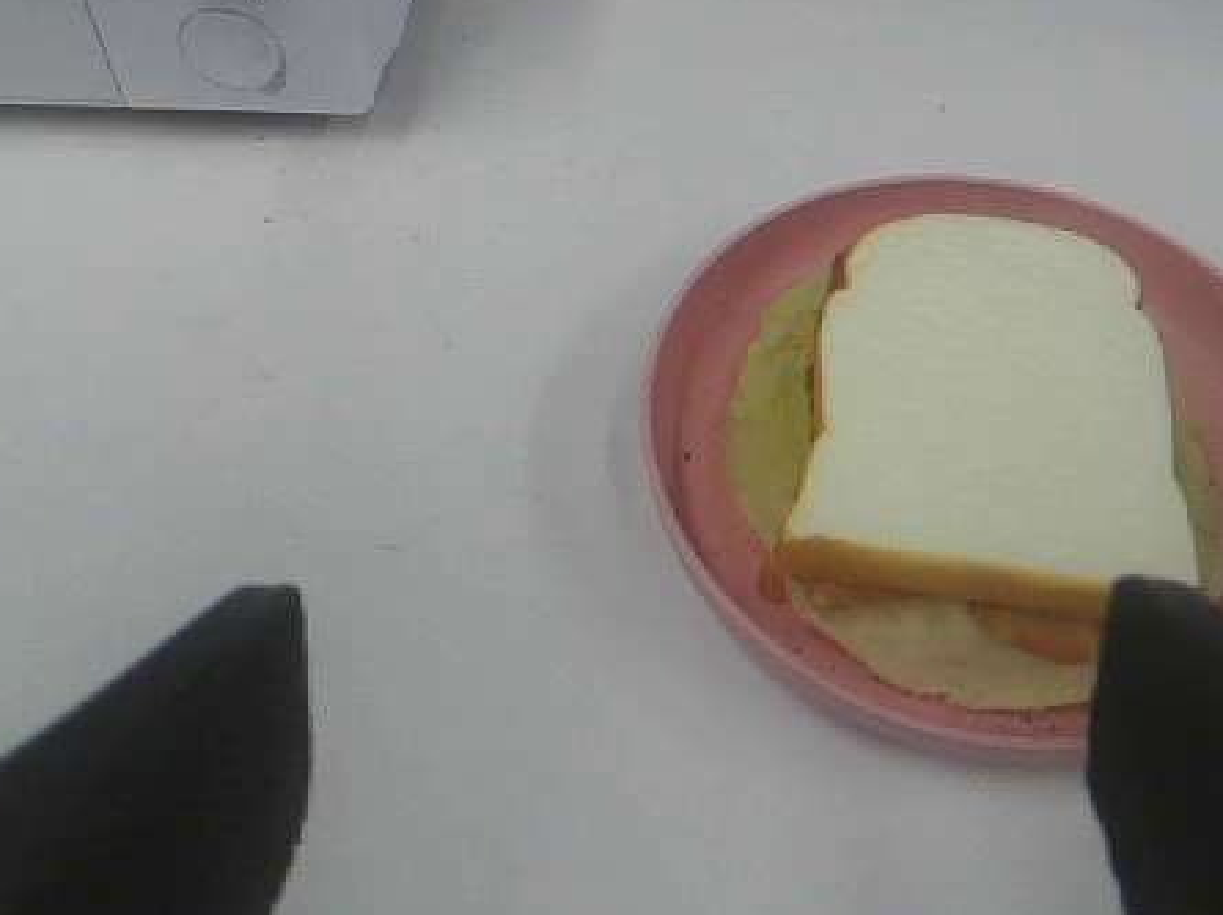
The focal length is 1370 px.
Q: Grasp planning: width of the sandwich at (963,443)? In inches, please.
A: 4.9 in
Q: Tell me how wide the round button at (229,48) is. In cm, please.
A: 3.6 cm
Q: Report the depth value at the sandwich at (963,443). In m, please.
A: 0.373 m
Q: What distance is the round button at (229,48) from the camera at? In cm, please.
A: 49.6 cm
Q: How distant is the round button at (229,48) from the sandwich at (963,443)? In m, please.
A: 0.301 m
